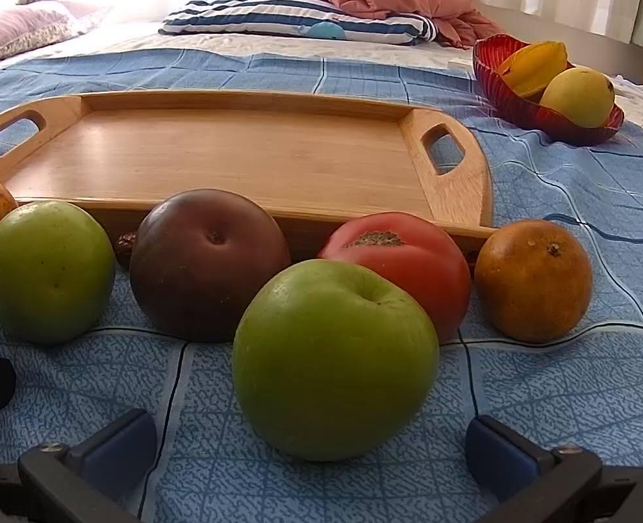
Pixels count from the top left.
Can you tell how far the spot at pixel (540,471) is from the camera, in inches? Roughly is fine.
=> Around 3 in
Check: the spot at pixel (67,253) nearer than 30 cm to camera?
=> Yes
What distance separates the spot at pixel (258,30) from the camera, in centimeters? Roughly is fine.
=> Around 111 cm
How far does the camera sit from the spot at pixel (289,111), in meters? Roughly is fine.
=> Around 0.43 m
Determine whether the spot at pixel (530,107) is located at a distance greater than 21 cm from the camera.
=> Yes
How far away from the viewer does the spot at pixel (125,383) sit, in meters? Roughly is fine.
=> Around 0.15 m
